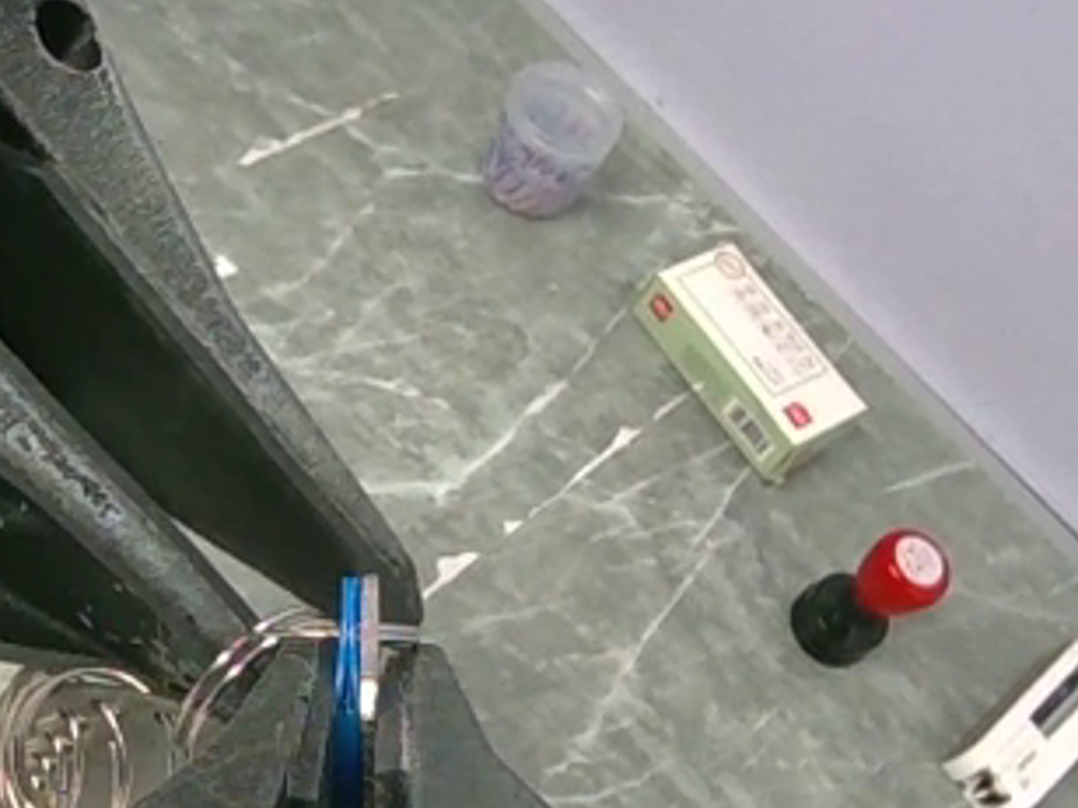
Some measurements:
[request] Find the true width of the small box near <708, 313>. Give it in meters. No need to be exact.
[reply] 0.06 meters.
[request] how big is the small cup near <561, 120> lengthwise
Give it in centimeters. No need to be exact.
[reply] 8 centimeters.
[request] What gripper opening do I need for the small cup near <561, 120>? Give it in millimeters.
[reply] 54 millimeters.
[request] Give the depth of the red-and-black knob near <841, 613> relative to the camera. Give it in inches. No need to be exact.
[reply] 25 inches.
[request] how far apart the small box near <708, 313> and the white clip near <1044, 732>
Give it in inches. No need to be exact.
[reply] 10 inches.
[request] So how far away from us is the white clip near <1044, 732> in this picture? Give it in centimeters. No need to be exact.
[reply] 63 centimeters.
